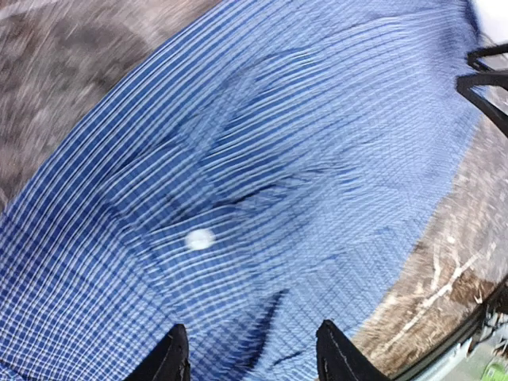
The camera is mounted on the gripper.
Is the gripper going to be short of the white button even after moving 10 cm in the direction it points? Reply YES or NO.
NO.
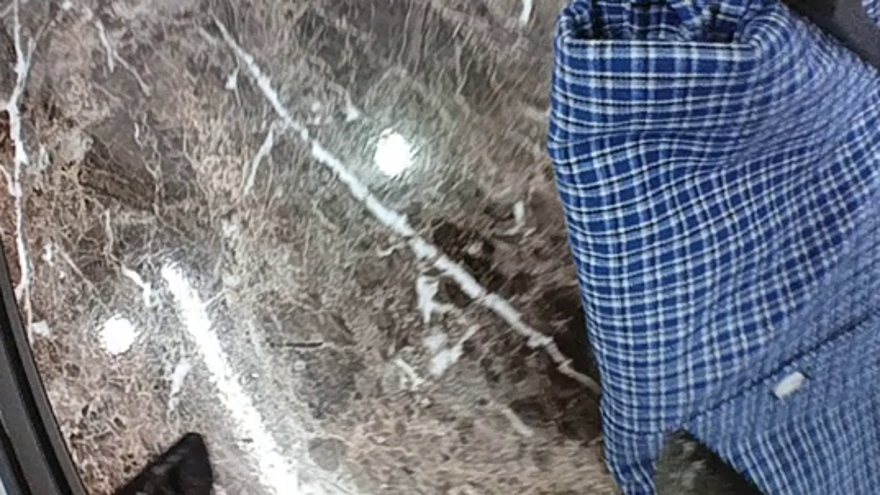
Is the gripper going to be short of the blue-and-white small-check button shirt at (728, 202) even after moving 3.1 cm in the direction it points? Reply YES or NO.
YES.
